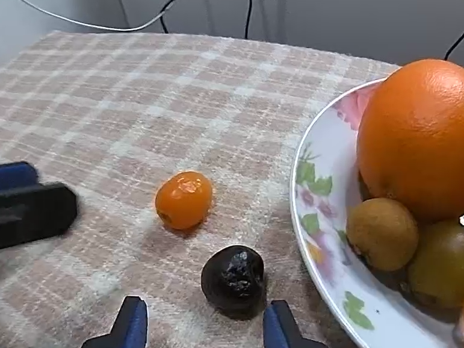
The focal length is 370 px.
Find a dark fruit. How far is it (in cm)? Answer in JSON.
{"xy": [233, 276], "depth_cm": 13.6}
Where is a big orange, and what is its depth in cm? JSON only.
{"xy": [430, 129], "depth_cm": 10.9}
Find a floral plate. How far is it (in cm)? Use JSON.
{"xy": [410, 344], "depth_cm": 10.0}
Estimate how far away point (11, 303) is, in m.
0.162
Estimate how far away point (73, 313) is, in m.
0.154
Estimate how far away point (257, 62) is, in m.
0.264
